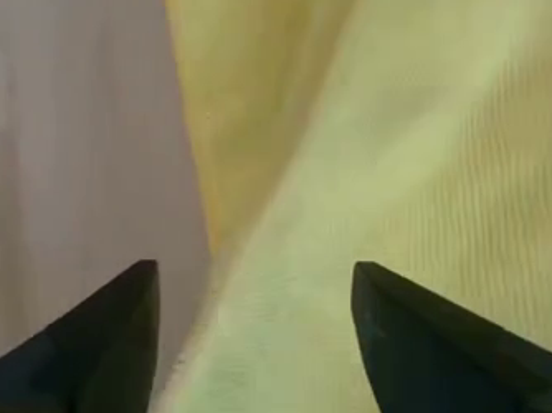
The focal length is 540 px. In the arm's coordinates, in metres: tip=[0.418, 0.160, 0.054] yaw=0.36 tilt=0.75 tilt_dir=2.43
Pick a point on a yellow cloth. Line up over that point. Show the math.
Yellow cloth: at (461, 114)
Where the gripper would land: (327, 309)
Error right in the picture ≈ 0.043 m
Error up in the picture ≈ 0.055 m
Picture right, in the arm's axes = (cos(yaw), sin(yaw)) = (cos(0.36), sin(0.36)) = (0.936, 0.352)
Picture up, in the arm's axes = (-sin(yaw), cos(yaw)) = (-0.352, 0.936)
Move = error right × picture right + error up × picture up = 0.043 × (0.936, 0.352) + 0.055 × (-0.352, 0.936) = (0.021, 0.067) m
Goal = tip + move = (0.418, 0.160) + (0.021, 0.067) = (0.439, 0.227) m
Length of the move = √(0.021² + 0.067²) = 0.070 m
Lined up to begin with (within 0.02 m)? 0.070 ≥ 0.02, so no
